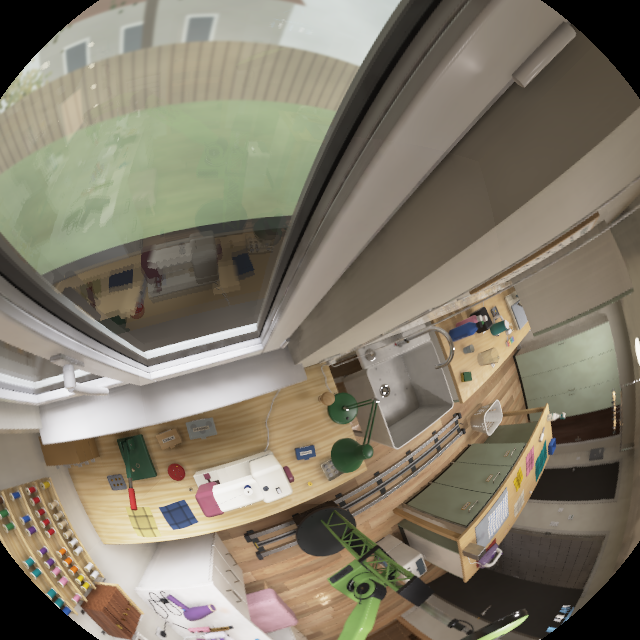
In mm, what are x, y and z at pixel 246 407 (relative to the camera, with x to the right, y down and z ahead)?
(-341, 406, 1000)

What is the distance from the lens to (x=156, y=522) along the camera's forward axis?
2.028 feet

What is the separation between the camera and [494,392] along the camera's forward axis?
2749 millimetres

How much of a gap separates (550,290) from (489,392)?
9.004 feet

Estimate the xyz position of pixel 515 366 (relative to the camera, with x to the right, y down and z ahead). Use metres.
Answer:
(3.604, 0.857, 3.208)

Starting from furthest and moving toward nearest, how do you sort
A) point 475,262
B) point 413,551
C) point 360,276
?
point 413,551 > point 360,276 > point 475,262

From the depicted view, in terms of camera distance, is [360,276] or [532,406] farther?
[532,406]

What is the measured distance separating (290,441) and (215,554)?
1.10 m

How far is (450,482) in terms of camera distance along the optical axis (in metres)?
1.70

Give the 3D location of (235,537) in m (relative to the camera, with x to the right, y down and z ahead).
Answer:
(-0.683, 1.757, 1.223)

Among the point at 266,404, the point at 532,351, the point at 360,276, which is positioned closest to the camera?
the point at 360,276

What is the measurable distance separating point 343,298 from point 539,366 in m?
4.45

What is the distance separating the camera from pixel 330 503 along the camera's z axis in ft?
4.86

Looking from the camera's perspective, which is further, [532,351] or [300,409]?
[532,351]

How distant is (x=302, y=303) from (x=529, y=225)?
351 mm

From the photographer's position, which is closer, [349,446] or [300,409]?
[349,446]

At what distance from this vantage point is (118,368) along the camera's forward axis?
336 millimetres

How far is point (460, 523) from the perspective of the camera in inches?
42.82

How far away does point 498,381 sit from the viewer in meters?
2.86

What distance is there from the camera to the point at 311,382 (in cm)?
114.9

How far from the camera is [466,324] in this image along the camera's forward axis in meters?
1.29

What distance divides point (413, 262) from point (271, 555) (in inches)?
92.36

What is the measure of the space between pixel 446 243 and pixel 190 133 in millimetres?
1919
